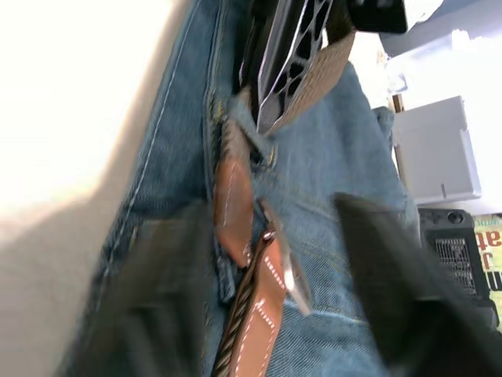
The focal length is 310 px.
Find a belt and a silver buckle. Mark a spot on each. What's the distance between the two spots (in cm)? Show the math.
Belt: pixel (272, 275), depth ≈ 11.7 cm
Silver buckle: pixel (295, 279), depth ≈ 12.4 cm
Gap across the image ≈ 1.0 cm
Depth gap = 12.4 − 11.7 = 0.7 cm
Total distance = √(gap across the image² + depth gap²) = √(1.0² + 0.7²) = 1.2 cm
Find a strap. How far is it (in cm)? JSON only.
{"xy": [248, 341], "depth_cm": 10.3}
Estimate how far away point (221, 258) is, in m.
0.113
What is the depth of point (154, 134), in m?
0.108
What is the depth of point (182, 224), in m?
0.076
